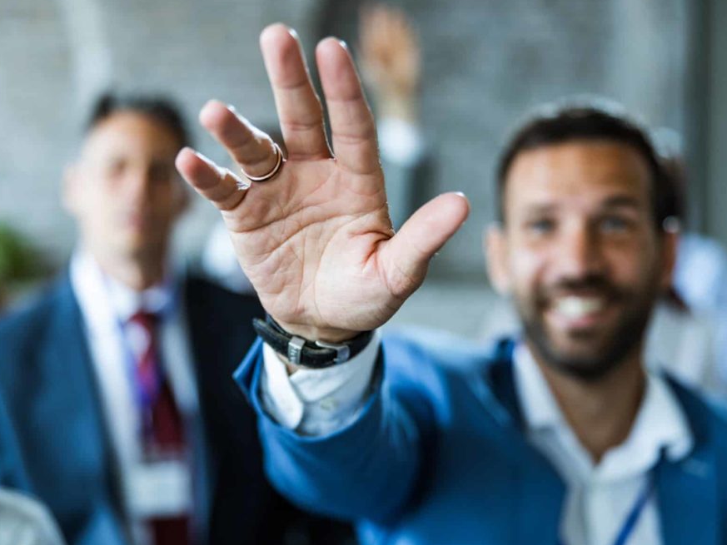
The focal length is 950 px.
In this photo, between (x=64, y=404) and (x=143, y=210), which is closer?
(x=64, y=404)

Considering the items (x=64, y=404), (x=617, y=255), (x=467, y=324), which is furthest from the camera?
(x=467, y=324)

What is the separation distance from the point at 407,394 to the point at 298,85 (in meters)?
0.71

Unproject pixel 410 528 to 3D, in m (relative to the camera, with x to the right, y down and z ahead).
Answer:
(0.07, 0.38, 1.41)

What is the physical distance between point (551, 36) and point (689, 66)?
177cm

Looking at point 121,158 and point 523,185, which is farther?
point 121,158

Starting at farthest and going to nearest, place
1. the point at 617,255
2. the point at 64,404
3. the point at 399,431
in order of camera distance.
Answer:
the point at 64,404
the point at 617,255
the point at 399,431

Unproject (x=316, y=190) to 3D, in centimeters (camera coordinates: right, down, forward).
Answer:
(-5, -8, 97)

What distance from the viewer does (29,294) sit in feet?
23.5

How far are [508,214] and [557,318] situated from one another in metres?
0.21

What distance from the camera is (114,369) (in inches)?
83.6

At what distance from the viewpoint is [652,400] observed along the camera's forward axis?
168cm

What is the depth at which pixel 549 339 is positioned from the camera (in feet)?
5.34

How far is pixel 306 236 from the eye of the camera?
0.98 m

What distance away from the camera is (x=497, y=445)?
4.84ft

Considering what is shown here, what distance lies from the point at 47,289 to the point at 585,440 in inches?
50.6

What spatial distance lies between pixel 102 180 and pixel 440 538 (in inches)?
54.4

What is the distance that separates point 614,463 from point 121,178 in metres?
1.39

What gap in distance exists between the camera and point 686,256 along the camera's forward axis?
12.4 ft

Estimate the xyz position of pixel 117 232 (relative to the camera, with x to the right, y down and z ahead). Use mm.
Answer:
(-600, -98, 2288)

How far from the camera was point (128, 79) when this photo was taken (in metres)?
7.00

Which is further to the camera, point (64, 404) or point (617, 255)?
point (64, 404)

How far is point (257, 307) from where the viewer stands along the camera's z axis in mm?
2187
